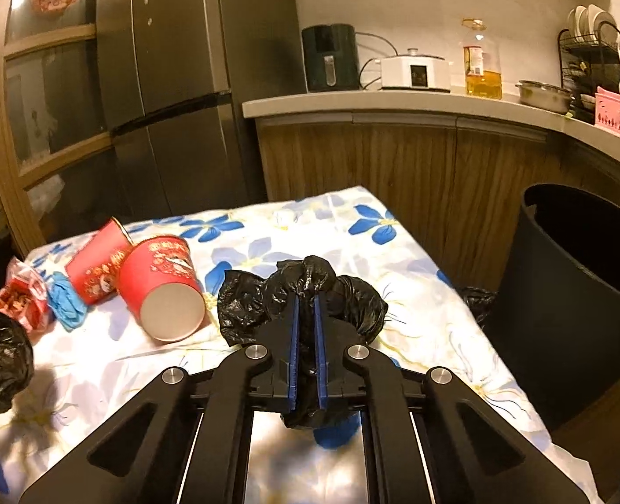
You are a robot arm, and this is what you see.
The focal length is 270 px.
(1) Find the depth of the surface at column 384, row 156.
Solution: About 69.6 cm
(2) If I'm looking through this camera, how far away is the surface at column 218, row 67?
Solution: About 59.7 cm
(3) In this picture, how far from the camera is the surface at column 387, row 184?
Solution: About 74.0 cm
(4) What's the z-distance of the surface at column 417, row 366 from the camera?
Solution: About 15.8 cm
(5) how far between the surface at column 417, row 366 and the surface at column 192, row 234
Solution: About 30.2 cm
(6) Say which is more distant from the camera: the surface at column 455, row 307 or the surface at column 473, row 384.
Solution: The surface at column 455, row 307
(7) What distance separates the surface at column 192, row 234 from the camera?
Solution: About 33.1 cm
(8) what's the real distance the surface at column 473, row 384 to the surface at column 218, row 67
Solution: About 85.1 cm
